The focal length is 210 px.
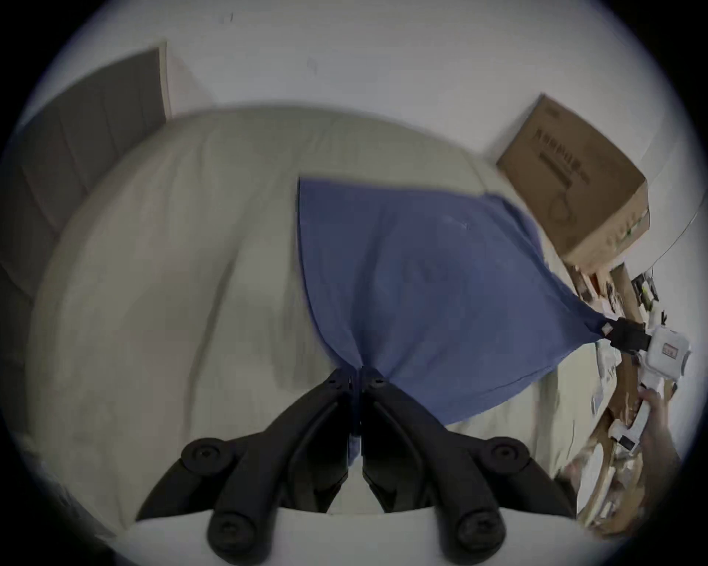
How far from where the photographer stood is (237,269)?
0.19 meters

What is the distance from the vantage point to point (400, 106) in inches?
23.53

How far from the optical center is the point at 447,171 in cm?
41.6

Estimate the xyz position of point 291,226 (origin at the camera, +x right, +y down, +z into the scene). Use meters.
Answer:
(-0.074, -0.068, 0.233)

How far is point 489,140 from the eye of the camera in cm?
68.6

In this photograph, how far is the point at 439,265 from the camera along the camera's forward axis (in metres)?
0.24

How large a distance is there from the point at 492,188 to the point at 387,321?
0.53 m

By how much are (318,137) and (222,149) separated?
192mm

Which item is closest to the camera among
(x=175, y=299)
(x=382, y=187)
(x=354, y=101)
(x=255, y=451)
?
(x=255, y=451)

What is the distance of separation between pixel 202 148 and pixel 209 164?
3.33 inches

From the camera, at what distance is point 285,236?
225 millimetres

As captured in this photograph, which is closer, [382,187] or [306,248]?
[306,248]

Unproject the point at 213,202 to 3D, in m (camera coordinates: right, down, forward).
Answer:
(-0.188, -0.108, 0.225)

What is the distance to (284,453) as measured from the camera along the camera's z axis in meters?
0.05

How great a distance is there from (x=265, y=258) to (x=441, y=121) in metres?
0.90

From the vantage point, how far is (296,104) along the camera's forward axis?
46.7 cm

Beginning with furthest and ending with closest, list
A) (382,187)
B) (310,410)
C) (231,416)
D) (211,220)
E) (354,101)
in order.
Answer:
(354,101) → (382,187) → (211,220) → (231,416) → (310,410)

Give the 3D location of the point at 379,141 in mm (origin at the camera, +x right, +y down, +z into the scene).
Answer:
(59, -329, 409)

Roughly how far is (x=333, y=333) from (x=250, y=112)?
0.61m

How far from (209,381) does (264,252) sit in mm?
140

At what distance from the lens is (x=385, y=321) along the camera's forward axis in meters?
0.20

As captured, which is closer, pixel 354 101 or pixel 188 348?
pixel 188 348

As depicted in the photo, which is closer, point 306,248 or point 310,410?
point 310,410
